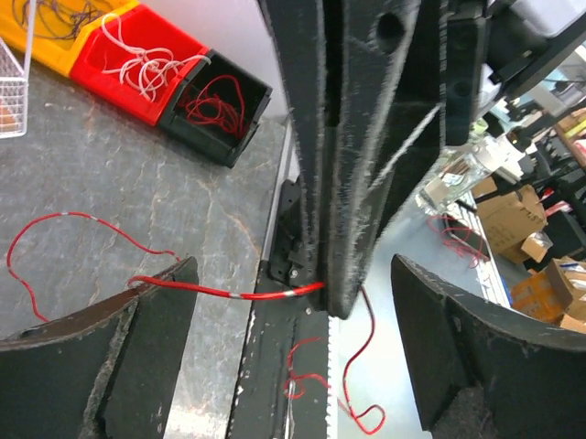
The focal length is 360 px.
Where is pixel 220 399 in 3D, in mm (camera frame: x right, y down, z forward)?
(-80, 182, 362)

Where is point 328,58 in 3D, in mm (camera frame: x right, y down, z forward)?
(8, -46, 101)

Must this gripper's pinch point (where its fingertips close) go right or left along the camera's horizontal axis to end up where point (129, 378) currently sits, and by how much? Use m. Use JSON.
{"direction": "left", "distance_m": 0.040}

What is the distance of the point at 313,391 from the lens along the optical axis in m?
0.417

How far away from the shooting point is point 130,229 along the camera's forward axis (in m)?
0.416

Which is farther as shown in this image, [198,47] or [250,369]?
[198,47]

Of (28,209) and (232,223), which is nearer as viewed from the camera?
(28,209)

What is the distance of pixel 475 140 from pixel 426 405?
2.453 feet

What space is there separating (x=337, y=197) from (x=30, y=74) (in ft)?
1.792

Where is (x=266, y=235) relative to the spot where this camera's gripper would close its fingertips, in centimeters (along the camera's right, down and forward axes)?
(-4.4, 0.3, 37.6)

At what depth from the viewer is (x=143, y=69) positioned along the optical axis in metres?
0.508

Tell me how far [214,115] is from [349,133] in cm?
55.4

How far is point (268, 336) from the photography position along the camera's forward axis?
43.1 cm

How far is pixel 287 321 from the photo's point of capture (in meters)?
0.456

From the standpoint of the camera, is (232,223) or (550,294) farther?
(550,294)

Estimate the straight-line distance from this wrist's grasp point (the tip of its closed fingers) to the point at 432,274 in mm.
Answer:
55

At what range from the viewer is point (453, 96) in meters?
0.124

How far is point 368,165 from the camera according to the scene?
98 mm

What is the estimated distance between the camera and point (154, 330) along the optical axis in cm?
10.4

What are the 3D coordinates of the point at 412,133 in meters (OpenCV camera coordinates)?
(0.037, -0.029, 0.117)

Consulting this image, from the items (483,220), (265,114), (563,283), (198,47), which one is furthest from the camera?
(483,220)

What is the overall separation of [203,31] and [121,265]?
46.9 centimetres

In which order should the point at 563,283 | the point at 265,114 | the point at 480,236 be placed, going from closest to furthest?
the point at 265,114
the point at 480,236
the point at 563,283

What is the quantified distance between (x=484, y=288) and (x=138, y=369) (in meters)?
0.807

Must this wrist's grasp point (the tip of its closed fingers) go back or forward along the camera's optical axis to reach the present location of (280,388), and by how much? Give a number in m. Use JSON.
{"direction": "forward", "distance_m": 0.252}

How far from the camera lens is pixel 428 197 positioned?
2.724ft

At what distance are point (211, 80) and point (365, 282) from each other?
423 mm
